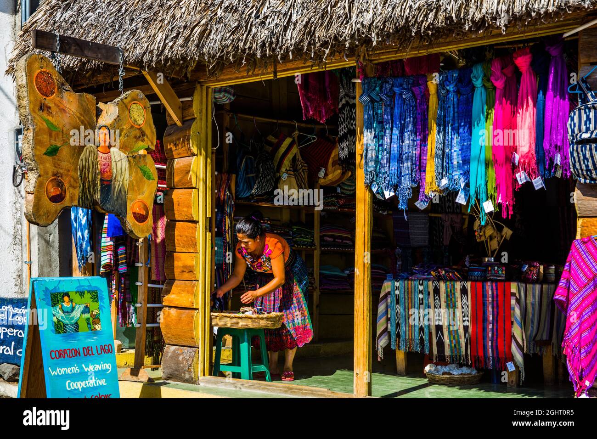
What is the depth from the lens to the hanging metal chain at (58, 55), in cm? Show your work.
Edges: (57, 33), (57, 71)
Real size parallel to the image plane ≈ 32.1 cm
Apparent size = 71 − 33 = 38 px
Focal length ≈ 710 px
Depth = focal length × real size / apparent size = 710 × 32.1 / 38 = 599.8 cm
